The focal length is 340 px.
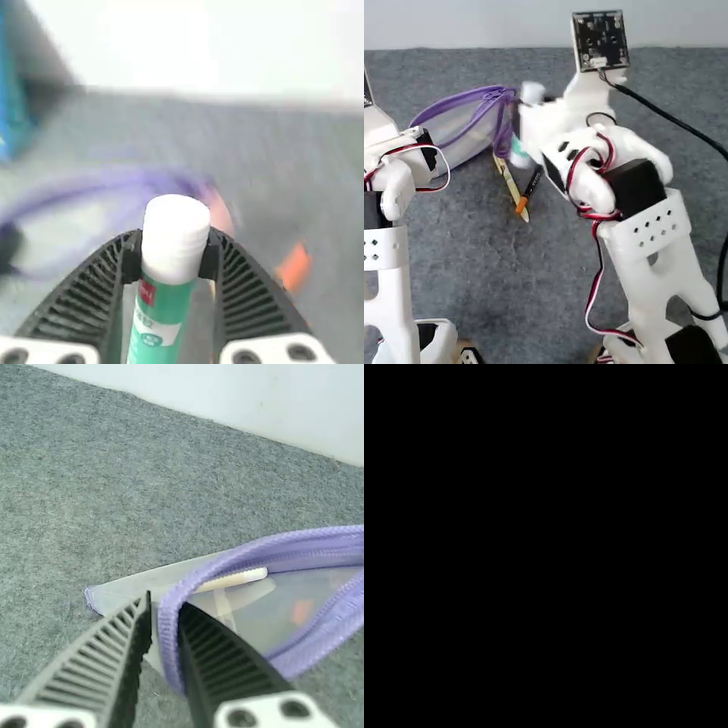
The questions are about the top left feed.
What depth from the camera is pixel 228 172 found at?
447 mm

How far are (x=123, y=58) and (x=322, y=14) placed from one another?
0.884ft

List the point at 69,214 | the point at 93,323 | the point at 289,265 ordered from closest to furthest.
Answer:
the point at 93,323 → the point at 289,265 → the point at 69,214

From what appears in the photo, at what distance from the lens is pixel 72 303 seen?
3.50 inches

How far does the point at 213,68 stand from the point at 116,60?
14.8 centimetres

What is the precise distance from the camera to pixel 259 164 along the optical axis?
0.440 m

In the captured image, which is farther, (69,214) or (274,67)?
(69,214)

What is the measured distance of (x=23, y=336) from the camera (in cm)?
7.7

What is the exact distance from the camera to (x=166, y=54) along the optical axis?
0.459m

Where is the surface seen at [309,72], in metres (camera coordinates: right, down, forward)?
(0.151, -0.129, 0.402)

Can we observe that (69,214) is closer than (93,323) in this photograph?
No

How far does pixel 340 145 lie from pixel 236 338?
0.399 metres

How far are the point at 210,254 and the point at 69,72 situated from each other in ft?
1.691

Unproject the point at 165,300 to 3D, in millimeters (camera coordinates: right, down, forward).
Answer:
(-6, 42, 123)

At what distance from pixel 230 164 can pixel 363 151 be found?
16.3 centimetres

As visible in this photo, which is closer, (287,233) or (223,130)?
(287,233)

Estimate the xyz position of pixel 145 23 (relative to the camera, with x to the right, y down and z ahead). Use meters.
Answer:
(-0.046, -0.200, 0.433)

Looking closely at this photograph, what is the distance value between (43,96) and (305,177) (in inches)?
18.90

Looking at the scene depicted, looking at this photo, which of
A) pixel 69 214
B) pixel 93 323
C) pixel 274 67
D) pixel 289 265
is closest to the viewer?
pixel 93 323

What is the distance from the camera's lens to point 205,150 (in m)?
0.481

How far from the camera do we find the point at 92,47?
1.630 feet

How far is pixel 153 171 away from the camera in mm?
485

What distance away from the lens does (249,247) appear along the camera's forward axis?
0.378 meters
